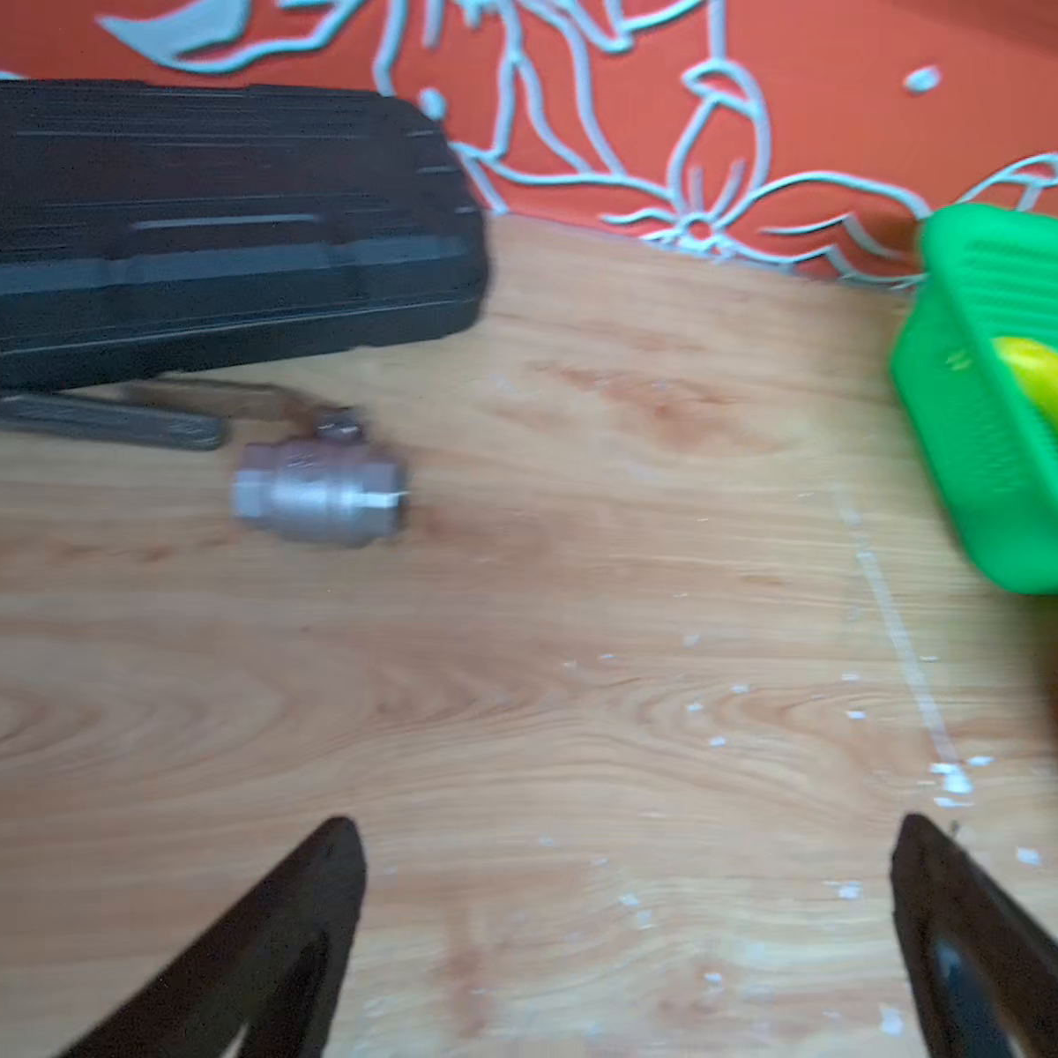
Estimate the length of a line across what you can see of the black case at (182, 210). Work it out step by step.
Real size ≈ 13.8 cm
Edge pixels: (182, 88), (182, 369)
Apparent size = 369 - 88 = 281 px
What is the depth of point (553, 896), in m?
0.24
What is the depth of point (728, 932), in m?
0.24
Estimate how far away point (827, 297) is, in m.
0.48
